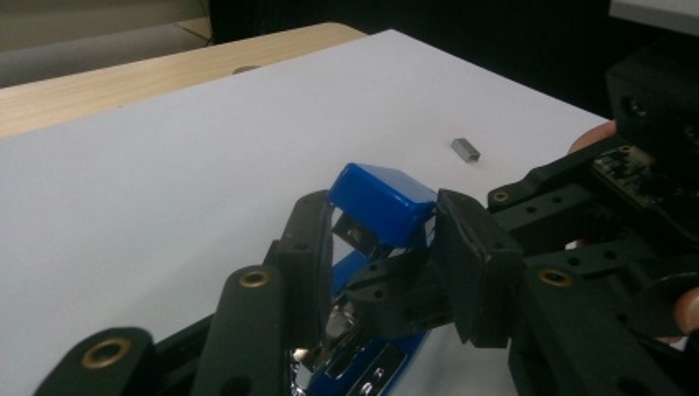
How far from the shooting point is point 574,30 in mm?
603

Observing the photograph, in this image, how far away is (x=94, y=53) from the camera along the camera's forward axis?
120.3 centimetres

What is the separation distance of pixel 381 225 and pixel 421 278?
3.4 centimetres

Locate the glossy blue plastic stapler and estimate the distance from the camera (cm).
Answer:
(381,202), 9.6 cm

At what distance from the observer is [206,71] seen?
1.214 feet

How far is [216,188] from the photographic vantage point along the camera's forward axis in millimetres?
221

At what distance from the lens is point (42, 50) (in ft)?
3.629

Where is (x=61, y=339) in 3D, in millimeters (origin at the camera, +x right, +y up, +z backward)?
(-116, -57, -143)

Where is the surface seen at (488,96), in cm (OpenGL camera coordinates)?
(16.1, 11.8, -41.5)

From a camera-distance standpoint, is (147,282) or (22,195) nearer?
(147,282)

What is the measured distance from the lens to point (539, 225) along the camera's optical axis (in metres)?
0.129

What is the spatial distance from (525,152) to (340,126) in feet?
0.577

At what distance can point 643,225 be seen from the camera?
4.43 inches

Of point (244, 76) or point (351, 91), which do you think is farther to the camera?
point (351, 91)

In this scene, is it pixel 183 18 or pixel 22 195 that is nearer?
pixel 22 195

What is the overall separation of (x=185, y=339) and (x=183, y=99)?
0.263 m

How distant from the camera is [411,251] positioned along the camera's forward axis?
0.121 meters

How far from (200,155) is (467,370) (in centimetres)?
20.3
